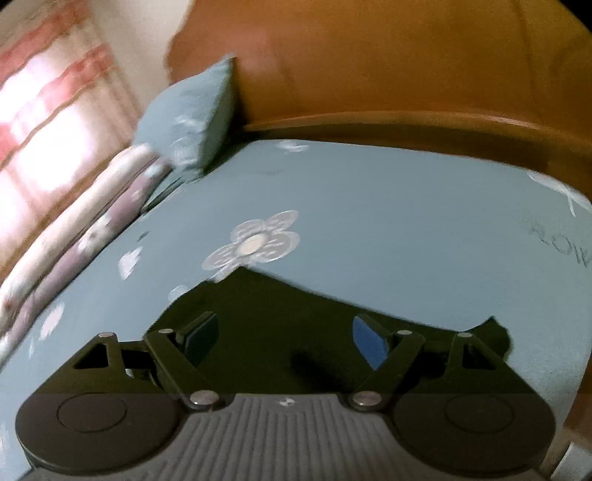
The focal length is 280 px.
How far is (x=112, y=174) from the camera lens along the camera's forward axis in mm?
816

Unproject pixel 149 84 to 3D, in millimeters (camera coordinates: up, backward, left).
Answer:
(1492, -1860, 1222)

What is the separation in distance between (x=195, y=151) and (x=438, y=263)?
74.1 centimetres

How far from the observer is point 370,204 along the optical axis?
1.194 feet

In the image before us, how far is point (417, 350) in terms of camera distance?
80 millimetres

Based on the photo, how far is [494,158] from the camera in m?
0.304

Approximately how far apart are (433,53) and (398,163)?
0.641 feet

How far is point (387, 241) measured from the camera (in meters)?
0.302

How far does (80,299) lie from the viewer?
1.979 ft

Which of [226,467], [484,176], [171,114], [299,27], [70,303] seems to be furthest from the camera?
[171,114]

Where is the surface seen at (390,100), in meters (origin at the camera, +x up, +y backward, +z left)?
(0.265, -0.397, -0.174)

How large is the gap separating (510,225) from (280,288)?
26.4 centimetres

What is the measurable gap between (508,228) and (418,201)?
0.417ft

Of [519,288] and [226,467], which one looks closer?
[226,467]

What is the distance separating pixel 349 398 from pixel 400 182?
37.1 centimetres

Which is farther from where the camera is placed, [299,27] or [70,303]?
[70,303]

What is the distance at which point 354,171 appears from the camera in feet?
1.453

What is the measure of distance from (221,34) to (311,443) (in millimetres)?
983

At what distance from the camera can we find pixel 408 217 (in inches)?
12.33

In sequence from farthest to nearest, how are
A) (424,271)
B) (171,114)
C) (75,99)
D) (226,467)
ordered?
1. (75,99)
2. (171,114)
3. (424,271)
4. (226,467)

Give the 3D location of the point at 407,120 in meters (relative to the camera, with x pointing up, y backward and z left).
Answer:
(0.219, -0.382, -0.193)

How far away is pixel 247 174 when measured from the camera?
64.5 cm

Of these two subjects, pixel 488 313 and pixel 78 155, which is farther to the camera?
pixel 78 155
